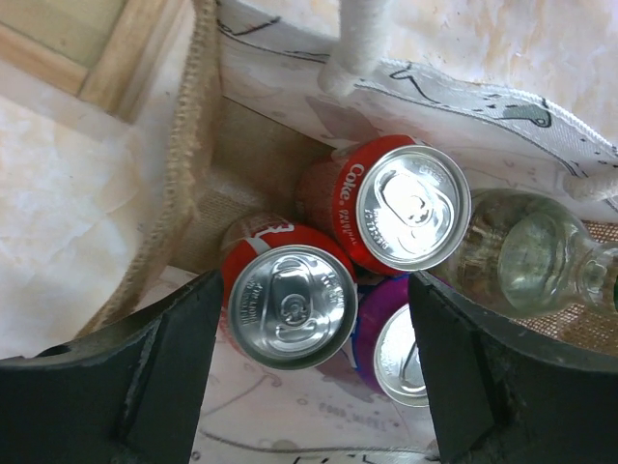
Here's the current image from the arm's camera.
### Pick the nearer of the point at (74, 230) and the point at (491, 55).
The point at (74, 230).

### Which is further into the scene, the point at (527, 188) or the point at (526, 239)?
The point at (527, 188).

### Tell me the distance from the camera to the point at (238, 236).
Approx. 180 mm.

